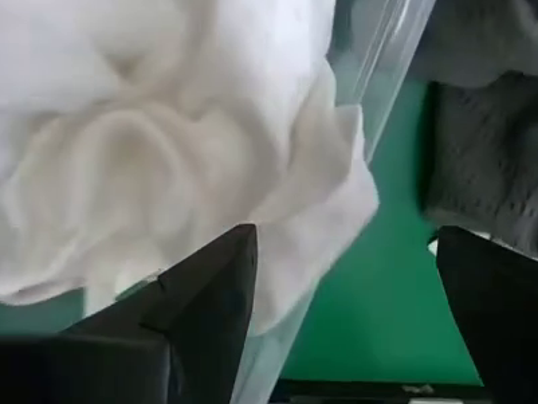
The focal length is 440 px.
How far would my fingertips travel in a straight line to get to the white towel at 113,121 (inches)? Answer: approximately 5.2 inches
